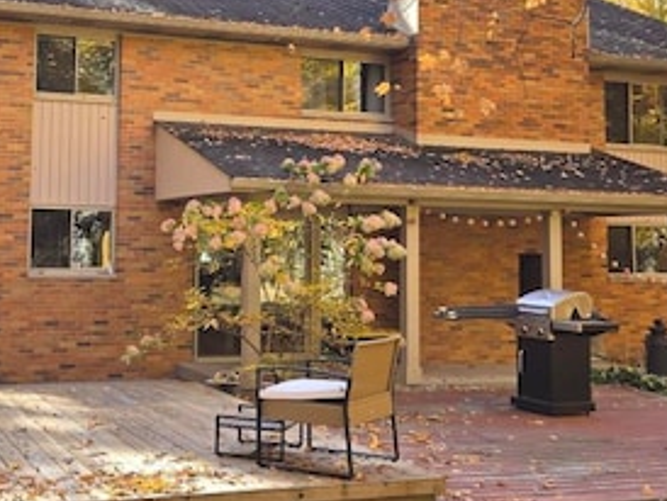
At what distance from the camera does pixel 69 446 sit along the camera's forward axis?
7654 millimetres

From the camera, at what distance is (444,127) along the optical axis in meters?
14.7

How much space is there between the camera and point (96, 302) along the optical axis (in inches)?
505

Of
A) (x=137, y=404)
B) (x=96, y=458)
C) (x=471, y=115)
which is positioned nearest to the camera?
(x=96, y=458)

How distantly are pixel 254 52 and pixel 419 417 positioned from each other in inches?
228

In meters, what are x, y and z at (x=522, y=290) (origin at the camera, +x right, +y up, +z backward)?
(2.78, -0.56, -15.92)

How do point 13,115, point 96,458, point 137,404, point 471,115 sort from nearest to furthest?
point 96,458
point 137,404
point 13,115
point 471,115

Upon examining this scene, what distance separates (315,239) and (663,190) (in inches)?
208

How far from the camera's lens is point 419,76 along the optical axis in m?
14.3

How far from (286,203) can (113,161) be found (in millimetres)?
3361

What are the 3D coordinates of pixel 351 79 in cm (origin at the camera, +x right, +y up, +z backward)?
(26, 250, -1485)

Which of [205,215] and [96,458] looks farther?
[205,215]

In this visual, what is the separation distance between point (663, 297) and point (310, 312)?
8053mm

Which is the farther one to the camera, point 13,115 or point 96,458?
point 13,115

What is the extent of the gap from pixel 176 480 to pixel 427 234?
9189 mm

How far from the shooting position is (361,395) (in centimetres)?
697

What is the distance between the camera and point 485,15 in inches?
580

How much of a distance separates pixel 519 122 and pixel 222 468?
943 cm

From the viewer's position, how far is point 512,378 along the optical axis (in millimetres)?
13886

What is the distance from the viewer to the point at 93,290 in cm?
1284

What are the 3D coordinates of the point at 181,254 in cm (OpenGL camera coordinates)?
(-200, -4, -1339)

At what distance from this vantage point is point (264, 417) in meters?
7.26
